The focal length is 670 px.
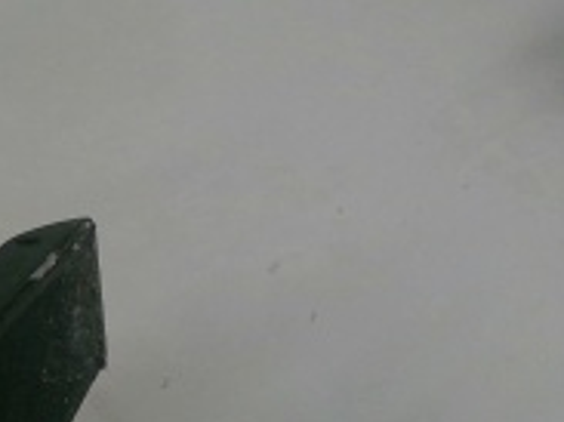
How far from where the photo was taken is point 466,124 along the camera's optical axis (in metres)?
0.284

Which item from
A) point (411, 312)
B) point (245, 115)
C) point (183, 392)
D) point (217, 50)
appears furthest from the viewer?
point (217, 50)

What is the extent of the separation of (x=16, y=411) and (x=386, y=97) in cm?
23.9

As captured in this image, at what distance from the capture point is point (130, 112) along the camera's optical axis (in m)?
0.264

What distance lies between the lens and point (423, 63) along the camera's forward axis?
0.307 meters

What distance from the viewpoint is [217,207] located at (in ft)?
0.784

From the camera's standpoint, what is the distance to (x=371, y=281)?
227 mm

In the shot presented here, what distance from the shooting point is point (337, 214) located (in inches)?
9.61

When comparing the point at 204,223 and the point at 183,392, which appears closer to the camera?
the point at 183,392

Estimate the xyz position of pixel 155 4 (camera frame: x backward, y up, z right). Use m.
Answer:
(-0.309, 0.095, -0.058)

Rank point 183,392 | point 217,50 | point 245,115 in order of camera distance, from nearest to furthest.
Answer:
1. point 183,392
2. point 245,115
3. point 217,50

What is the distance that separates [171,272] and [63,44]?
124mm

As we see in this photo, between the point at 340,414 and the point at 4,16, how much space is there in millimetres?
220

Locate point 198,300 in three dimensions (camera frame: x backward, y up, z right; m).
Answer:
(-0.214, -0.029, -0.026)

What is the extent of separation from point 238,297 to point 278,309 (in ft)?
0.044

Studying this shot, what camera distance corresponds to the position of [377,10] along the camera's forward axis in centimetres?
32.9

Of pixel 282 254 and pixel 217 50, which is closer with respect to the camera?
pixel 282 254

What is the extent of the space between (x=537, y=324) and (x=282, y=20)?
0.179m

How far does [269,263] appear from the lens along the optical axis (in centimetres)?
22.7

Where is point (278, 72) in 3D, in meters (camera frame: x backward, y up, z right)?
(-0.290, 0.060, -0.001)

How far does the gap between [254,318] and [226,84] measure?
0.366 feet

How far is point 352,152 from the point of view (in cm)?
26.5
